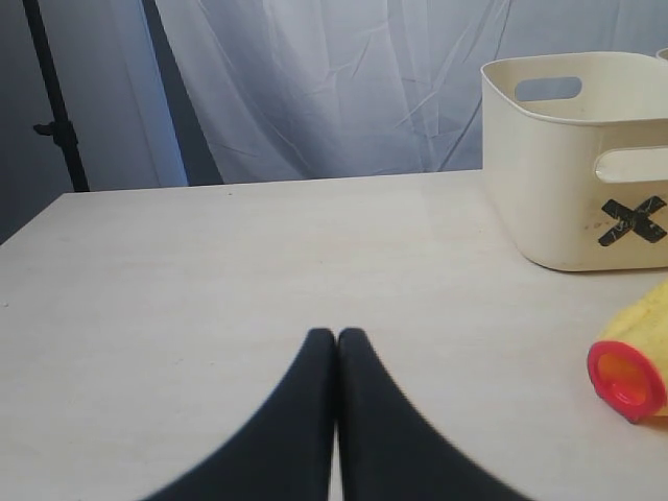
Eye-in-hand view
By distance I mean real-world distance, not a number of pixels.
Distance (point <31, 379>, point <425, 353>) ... 304mm
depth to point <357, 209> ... 609mm
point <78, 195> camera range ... 713mm
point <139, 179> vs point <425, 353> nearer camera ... point <425, 353>
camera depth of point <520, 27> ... 720mm
